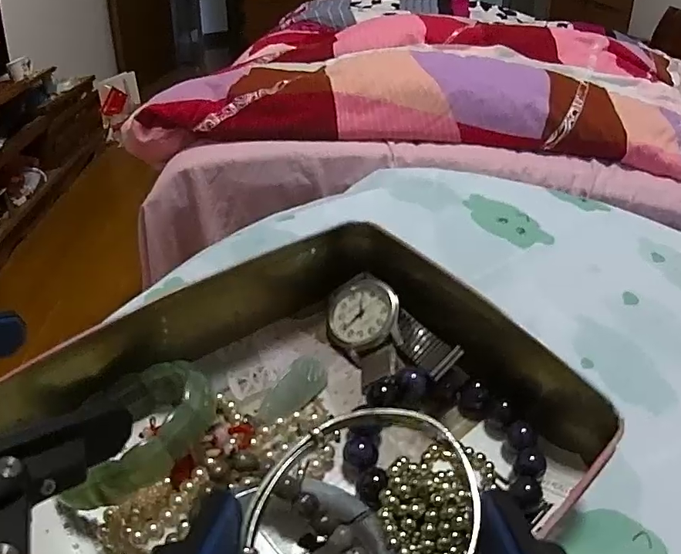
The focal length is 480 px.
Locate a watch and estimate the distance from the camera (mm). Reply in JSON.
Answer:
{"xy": [362, 313], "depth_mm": 216}

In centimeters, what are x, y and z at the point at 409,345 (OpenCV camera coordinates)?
(3.0, 3.0, 20.5)

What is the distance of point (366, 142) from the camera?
0.789 m

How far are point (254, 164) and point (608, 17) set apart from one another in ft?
10.621

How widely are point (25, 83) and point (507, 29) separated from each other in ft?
5.410

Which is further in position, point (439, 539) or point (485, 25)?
point (485, 25)

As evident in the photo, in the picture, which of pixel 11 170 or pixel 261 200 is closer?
pixel 261 200

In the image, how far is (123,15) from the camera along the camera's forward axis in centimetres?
269.6

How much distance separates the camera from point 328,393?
19.6 centimetres

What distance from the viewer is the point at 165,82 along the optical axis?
128.92 inches

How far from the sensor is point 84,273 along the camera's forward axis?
51.90 inches

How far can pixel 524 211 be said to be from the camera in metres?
0.317

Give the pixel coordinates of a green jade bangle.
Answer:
(160,393)

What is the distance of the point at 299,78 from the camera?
82.8 cm

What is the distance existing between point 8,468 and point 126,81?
3.120 meters

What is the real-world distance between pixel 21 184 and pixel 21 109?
1.089 ft

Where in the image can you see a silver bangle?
[468, 470]

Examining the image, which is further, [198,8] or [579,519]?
[198,8]

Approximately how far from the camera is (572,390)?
0.502ft

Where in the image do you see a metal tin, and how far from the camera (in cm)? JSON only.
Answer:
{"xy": [230, 274], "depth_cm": 18.8}

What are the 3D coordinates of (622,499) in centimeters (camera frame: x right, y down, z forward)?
(11.9, 8.6, 15.5)
